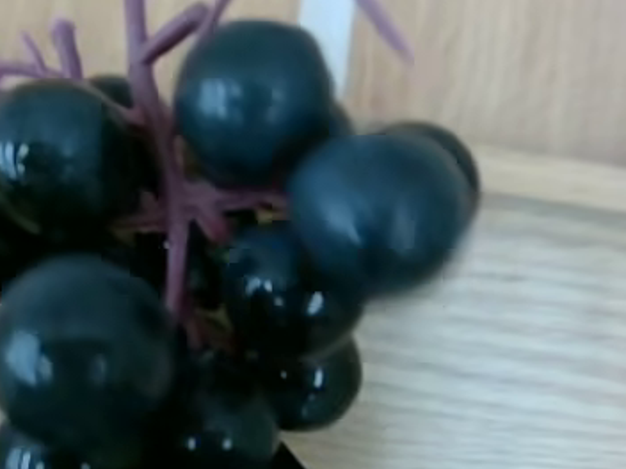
The distance between the camera and the surface at <54, 350> comes out to 3.0 in.
The surface at <242, 143> has a depth from the camera of 3.8 in.
Comparing the surface at <484, 164> with the surface at <258, 238>, the object at greater depth is the surface at <484, 164>.
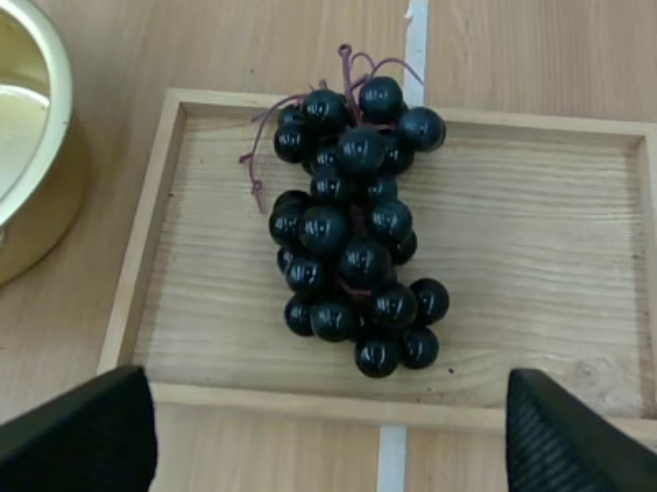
The distance between the camera and the surface at <552, 145> comes out to 13.0 in.
The surface at <97, 274> has a depth from the camera of 13.3 in.
